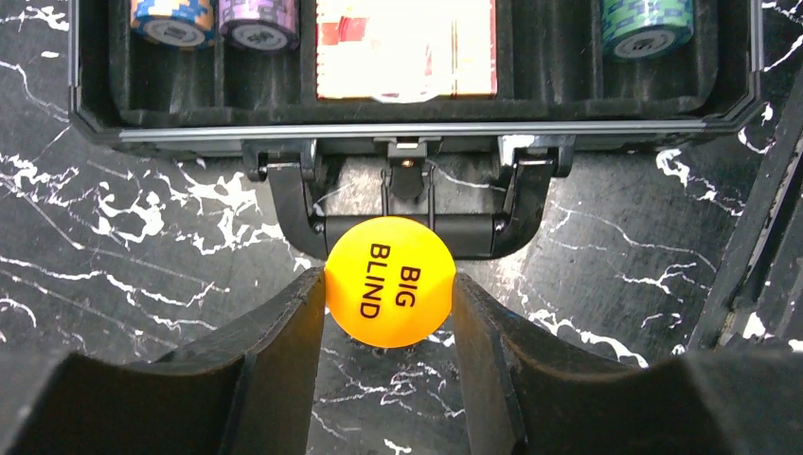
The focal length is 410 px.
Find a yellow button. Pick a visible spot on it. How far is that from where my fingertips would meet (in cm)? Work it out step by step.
Where the fingertips would meet: pixel (387, 280), depth ≈ 14.9 cm
Yellow button: pixel (391, 269), depth ≈ 14.8 cm
Ahead = object depth - fingertip depth = 14.8 - 14.9 = -0.1 cm
Right of the fingertips ≈ 0.1 cm
Down from the fingertips ≈ -0.4 cm
Distance = √(ahead² + right² + down²) = √((-0.1)² + 0.1² + (-0.4)²) = 0.4 cm
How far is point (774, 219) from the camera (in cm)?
23.1
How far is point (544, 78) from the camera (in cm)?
22.6
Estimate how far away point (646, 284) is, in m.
0.231
